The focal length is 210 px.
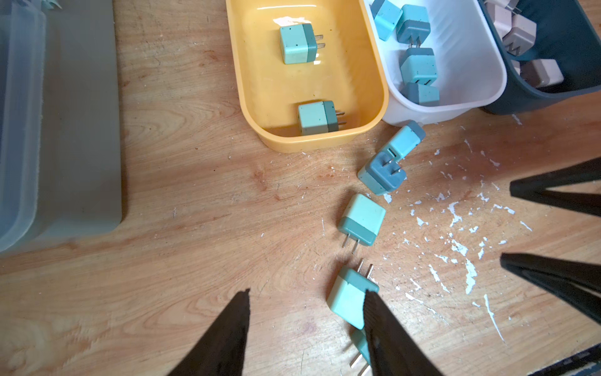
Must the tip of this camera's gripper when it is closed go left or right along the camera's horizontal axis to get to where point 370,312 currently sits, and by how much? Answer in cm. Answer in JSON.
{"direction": "right", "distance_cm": 2.7}

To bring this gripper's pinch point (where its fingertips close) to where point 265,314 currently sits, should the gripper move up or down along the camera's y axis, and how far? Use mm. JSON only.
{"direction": "down", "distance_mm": 86}

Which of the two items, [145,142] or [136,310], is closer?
[136,310]

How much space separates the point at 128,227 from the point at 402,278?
32.5 centimetres

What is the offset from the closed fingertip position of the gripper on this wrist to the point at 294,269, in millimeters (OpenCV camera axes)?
(-11, 45, 151)

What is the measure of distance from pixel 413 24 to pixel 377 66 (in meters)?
0.138

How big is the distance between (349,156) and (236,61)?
0.172 meters

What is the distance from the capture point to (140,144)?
26.0cm

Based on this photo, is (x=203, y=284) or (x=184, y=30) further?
(x=184, y=30)

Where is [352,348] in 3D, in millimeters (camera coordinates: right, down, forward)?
(54, 174, 234)

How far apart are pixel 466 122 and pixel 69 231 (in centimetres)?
47.9

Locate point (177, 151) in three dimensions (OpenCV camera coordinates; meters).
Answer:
(-0.158, -0.035, 0.263)

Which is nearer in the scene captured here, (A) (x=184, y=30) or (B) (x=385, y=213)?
(B) (x=385, y=213)

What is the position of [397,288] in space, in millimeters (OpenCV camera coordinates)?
(113, 120, 254)

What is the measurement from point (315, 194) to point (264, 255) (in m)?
0.094

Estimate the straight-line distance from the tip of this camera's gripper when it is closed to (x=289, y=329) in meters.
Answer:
0.171

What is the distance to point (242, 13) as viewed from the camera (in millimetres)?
299

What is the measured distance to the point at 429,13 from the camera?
0.347m

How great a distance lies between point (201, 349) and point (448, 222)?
31.0 cm

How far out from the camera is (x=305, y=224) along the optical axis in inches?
10.20

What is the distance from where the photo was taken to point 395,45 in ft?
1.090

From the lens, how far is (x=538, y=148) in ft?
1.050

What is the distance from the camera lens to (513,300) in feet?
0.868

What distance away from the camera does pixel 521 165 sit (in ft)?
1.018

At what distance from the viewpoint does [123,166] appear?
25.1cm
